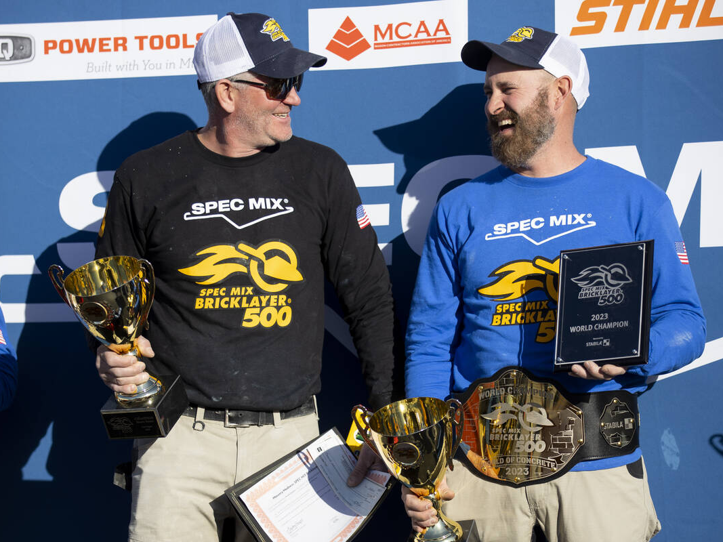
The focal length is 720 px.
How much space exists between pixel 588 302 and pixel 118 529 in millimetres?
2227

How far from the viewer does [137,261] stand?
2.24 metres

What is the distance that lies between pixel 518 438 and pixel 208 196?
1.29 m

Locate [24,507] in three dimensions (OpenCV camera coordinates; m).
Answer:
(-1.47, 1.03, 3.15)

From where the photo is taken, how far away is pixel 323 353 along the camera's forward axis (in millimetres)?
3008

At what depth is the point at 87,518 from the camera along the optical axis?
312 centimetres

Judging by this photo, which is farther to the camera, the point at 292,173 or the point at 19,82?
the point at 19,82

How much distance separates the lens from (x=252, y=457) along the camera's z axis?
240 cm

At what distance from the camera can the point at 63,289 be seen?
2119 millimetres

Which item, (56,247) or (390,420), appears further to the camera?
(56,247)

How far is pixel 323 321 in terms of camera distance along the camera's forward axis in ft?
8.50

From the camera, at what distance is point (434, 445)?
202 centimetres

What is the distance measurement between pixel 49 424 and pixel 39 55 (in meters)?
1.62

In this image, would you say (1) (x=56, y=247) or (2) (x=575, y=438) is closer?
(2) (x=575, y=438)

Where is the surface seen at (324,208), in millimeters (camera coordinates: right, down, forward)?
(-130, -219, 2524)

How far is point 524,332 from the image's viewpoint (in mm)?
2286

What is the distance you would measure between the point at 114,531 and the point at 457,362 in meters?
1.75

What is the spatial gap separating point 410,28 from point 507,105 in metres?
0.72

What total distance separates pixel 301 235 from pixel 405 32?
107cm

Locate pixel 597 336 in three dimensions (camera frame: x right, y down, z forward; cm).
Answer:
(67, 19, 205)

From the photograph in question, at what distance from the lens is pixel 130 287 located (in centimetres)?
211
